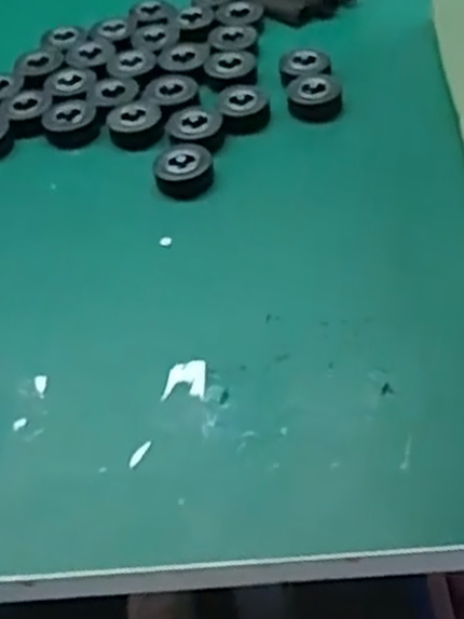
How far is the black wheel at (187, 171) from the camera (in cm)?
56.3
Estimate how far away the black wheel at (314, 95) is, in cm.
61.6
